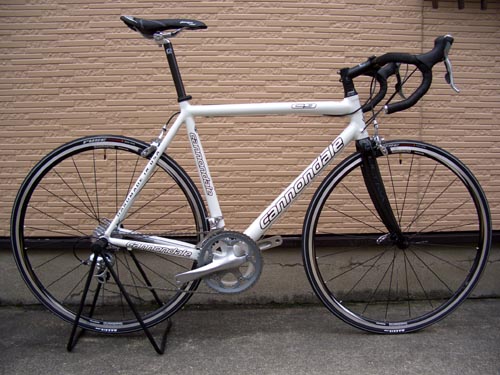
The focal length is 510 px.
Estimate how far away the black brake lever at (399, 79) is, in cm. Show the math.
Edge pixels: (400, 63), (401, 98)
Actual span ≈ 12.7 cm
Span in pixels = √((401 − 400)² + (98 − 63)²) = 35 px
Depth = focal length × actual span / span in pixels = 510 × 12.7 / 35 = 185.1 cm
